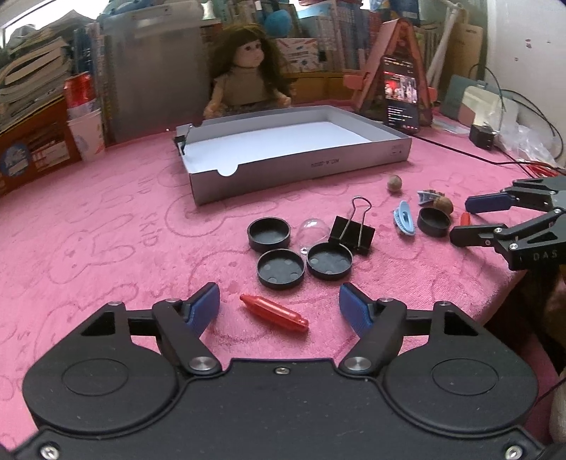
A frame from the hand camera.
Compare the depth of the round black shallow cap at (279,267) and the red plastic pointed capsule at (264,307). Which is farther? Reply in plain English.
The round black shallow cap is deeper.
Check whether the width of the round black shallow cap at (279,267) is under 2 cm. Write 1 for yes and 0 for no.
0
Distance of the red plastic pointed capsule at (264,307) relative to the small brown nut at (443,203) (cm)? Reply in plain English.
They're about 20.1 cm apart.
